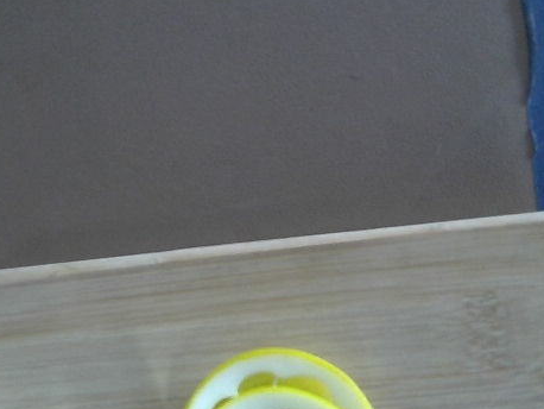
[request] How far does the camera sit from the surface at x=228, y=146? (in inches) Round it.
[reply] 7 inches
[request] I want to know how far the surface at x=486, y=346 is from the surface at x=228, y=146. (in inches) Round it.
[reply] 4 inches
[request] The surface at x=486, y=346 — depth? (in inches) Round it.
[reply] 6 inches
[request] Give me the range from the camera to the surface at x=235, y=359. (in inches) Round it.
[reply] 6 inches
[request] How far does the camera sit from the surface at x=396, y=400? (in inches) Round it.
[reply] 6 inches
[request] Tell me the distance between the surface at x=235, y=359 and the surface at x=474, y=71. (in inches) Round it.
[reply] 5 inches
[request] I want to know how far the surface at x=369, y=180 is from the camera. (in inches) Round it.
[reply] 7 inches
[request] Can you measure the surface at x=396, y=400 to the surface at x=336, y=55? (in inches) Round it.
[reply] 4 inches
